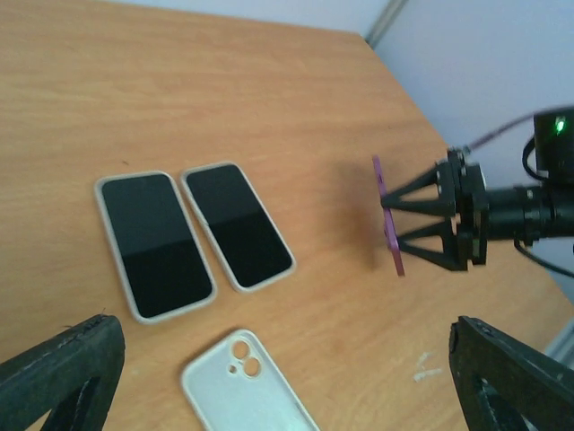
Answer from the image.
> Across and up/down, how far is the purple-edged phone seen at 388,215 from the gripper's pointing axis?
11.0 centimetres right; 10.0 centimetres down.
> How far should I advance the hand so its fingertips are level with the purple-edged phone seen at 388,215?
27.8 centimetres.
